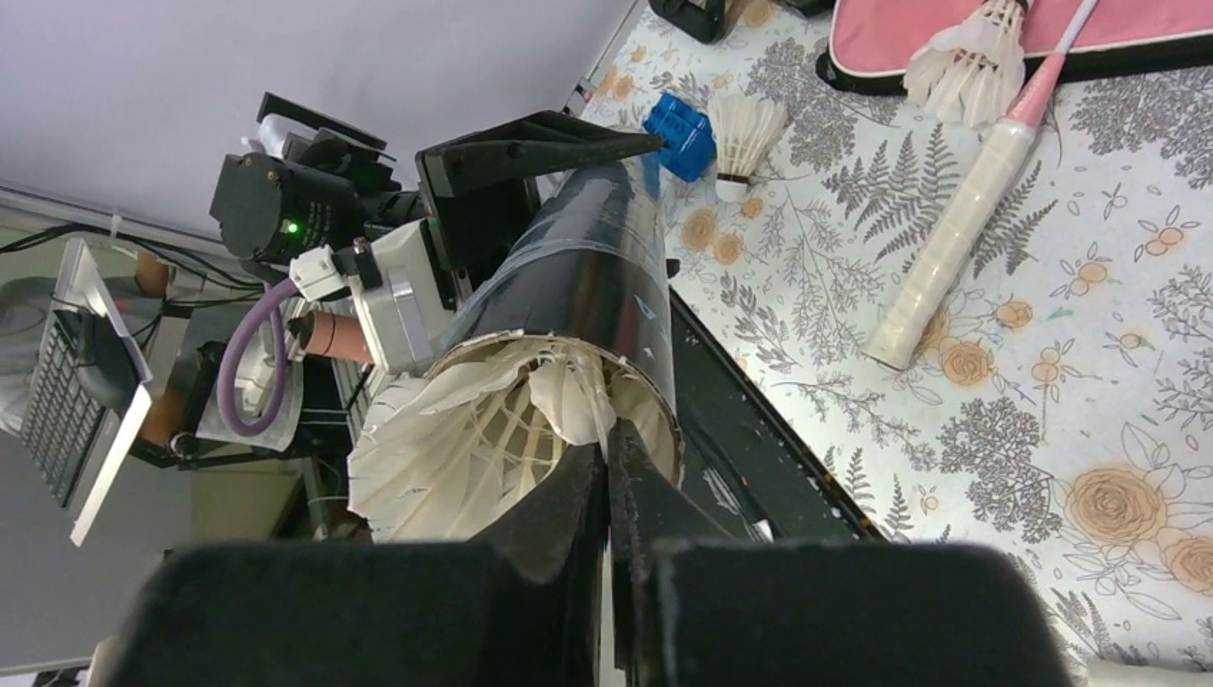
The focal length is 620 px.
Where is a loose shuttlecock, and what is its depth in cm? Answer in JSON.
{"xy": [744, 132], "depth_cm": 49.1}
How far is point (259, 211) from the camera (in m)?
0.32
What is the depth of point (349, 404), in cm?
106.0
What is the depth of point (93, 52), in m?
0.57
